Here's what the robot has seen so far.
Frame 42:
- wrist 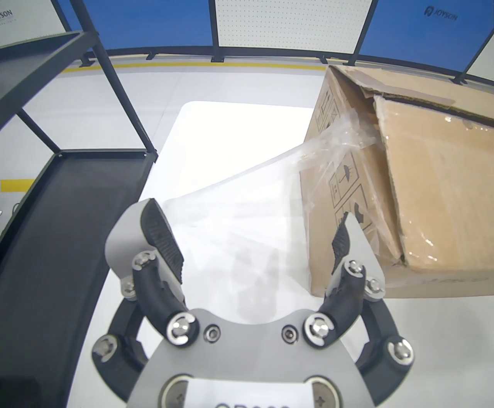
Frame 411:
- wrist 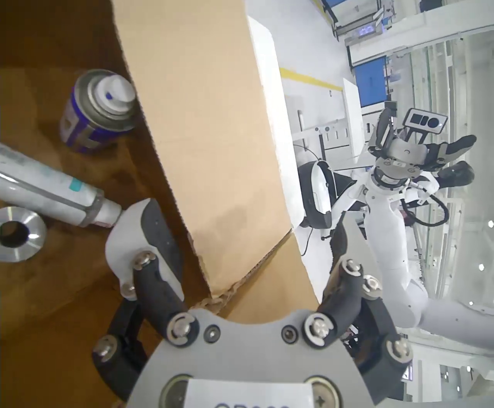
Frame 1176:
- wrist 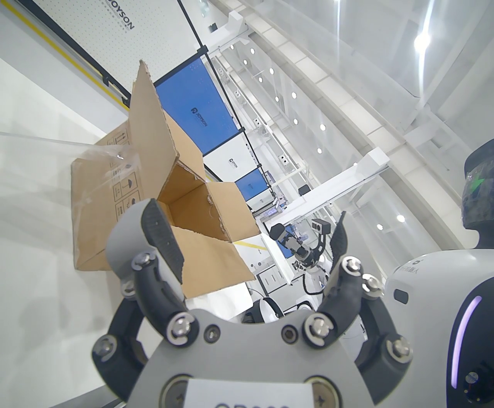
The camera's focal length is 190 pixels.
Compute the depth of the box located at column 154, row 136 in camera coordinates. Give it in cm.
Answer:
Depth: 26.4 cm.
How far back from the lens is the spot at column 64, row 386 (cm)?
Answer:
It's about 19.3 cm away.
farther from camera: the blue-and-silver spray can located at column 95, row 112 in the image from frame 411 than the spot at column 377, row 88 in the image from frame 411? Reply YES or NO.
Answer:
NO
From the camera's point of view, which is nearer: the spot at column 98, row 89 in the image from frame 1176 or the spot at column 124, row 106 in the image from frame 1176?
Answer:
The spot at column 98, row 89 in the image from frame 1176 is nearer.
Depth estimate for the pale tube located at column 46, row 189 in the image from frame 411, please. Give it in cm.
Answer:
Looks like 13.7 cm.
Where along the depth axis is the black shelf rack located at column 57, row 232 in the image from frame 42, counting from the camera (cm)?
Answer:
Estimated at 48.6 cm.
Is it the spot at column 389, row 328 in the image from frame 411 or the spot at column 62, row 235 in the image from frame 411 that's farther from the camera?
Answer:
The spot at column 62, row 235 in the image from frame 411 is the farther one.
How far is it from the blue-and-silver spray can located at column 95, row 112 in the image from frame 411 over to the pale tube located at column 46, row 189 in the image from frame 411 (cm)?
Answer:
It comes to 7.9 cm.
